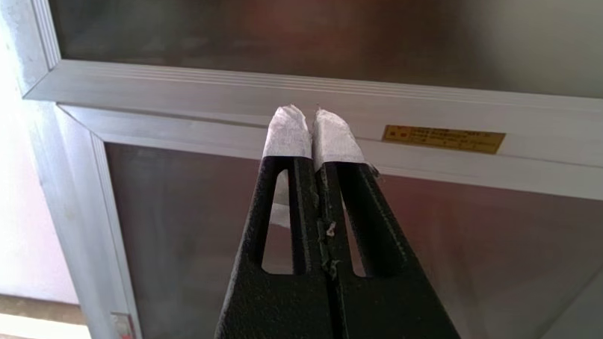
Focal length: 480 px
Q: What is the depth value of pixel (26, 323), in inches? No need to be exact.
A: 41
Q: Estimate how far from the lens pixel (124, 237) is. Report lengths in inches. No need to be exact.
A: 20
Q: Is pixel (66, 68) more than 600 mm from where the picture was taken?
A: No
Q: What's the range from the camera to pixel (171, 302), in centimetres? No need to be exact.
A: 61
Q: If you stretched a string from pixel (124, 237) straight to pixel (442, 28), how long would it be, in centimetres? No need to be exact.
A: 38
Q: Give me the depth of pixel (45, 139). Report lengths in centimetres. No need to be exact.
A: 42
